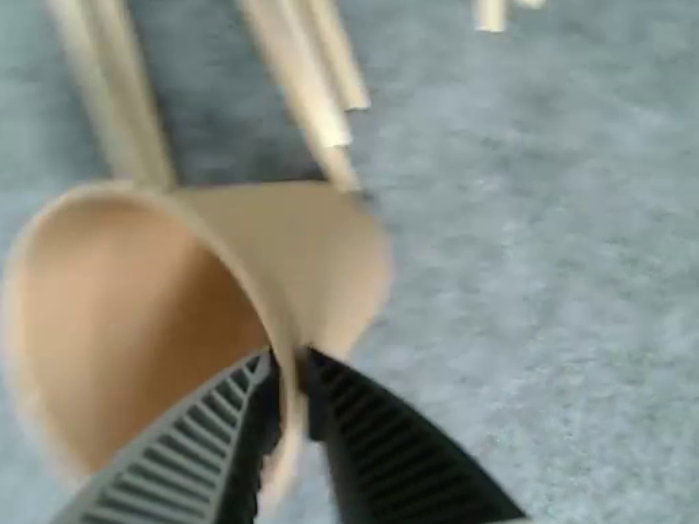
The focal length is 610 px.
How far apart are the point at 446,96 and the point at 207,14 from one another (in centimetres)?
7.4

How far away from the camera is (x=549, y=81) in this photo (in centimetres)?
17.1

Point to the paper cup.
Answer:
(145, 306)

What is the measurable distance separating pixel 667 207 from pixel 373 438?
0.124 meters

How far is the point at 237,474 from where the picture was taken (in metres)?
0.096

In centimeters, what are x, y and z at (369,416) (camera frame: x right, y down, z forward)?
(0.4, 2.8, 10.9)

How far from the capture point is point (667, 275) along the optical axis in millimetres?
187

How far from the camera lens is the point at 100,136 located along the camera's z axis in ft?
0.682

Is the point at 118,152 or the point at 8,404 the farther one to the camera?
the point at 8,404

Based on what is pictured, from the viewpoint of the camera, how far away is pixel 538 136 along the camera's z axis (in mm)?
177

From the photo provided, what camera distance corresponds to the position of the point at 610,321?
0.647 feet

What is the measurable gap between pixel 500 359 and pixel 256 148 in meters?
0.109

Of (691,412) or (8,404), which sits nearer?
(691,412)

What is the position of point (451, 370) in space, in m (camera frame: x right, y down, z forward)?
(0.037, 0.039, 0.217)

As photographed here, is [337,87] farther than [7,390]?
No

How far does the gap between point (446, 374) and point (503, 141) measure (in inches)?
3.36

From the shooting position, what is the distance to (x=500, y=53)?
170 mm

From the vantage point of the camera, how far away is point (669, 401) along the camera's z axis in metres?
0.206
